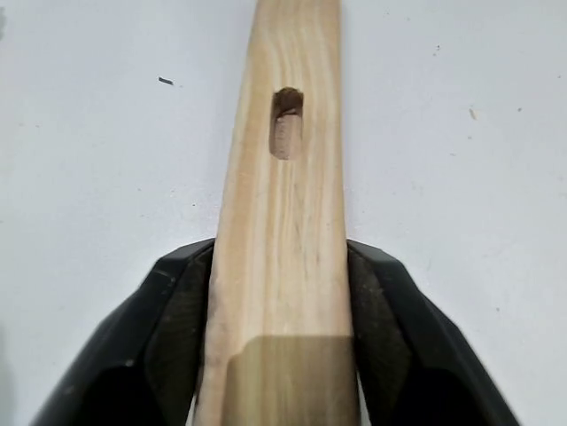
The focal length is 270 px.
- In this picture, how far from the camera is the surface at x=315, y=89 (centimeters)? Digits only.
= 10.4
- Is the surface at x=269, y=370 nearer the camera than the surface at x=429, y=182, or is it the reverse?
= surface at x=269, y=370
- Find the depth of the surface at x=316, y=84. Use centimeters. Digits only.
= 10.5
